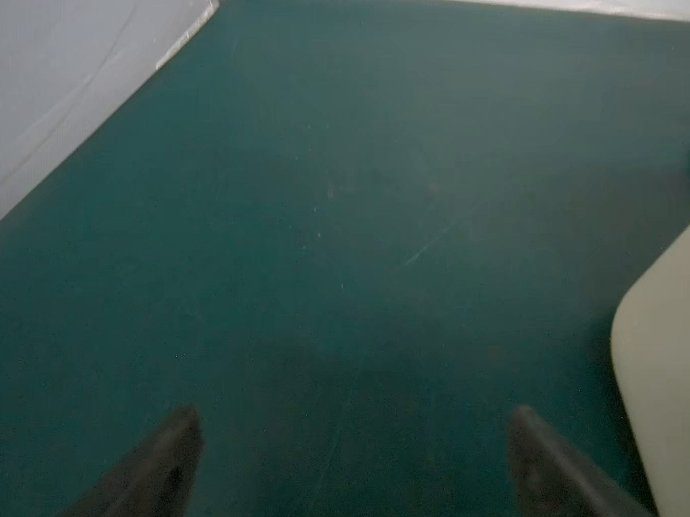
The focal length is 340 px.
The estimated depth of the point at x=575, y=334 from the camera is 15 cm.
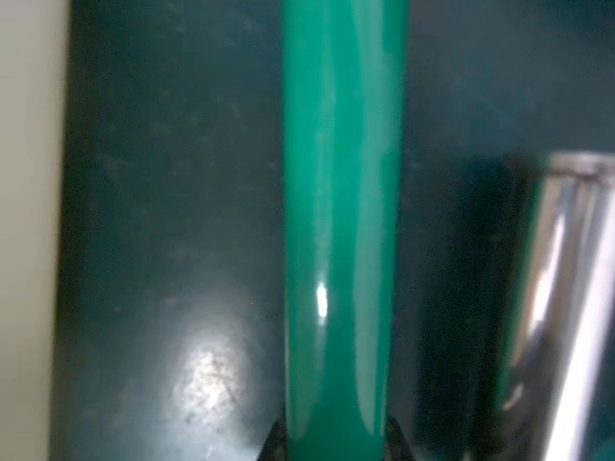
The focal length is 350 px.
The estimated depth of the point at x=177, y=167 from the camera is 9 cm.
